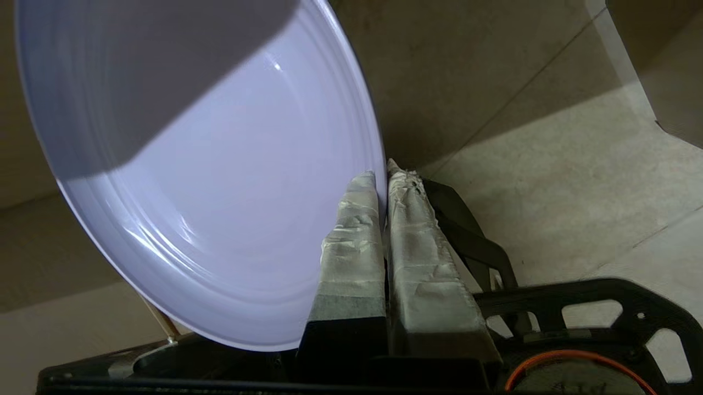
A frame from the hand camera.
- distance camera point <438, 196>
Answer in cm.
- 50.7 cm
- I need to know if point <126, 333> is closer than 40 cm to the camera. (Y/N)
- N
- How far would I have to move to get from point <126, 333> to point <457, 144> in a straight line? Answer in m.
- 1.073 m
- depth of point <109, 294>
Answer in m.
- 1.006 m
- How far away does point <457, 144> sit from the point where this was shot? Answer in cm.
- 64.6 cm
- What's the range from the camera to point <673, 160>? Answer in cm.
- 55.2 cm
